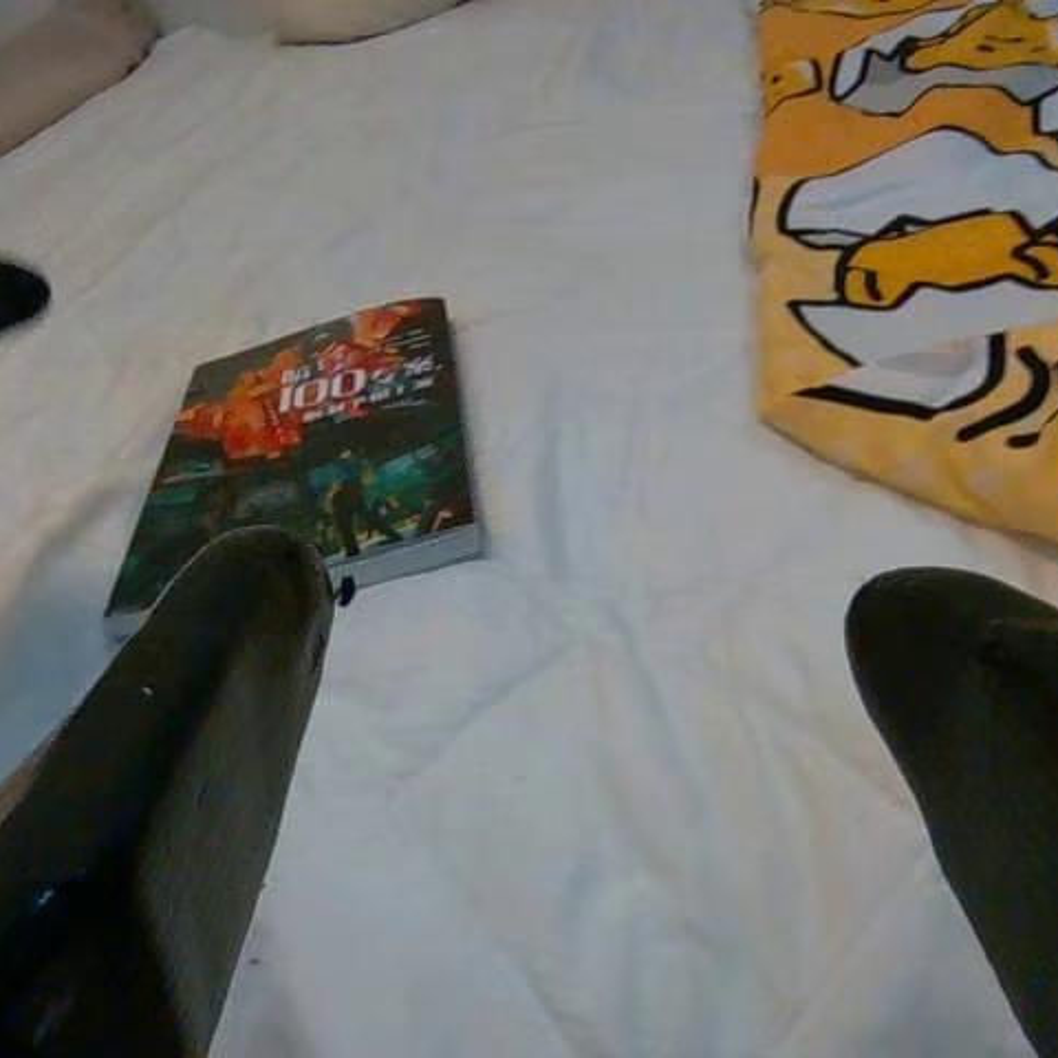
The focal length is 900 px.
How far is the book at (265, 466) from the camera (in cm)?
38.8
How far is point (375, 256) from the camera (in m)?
0.538
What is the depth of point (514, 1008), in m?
0.224
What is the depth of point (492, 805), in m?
0.254
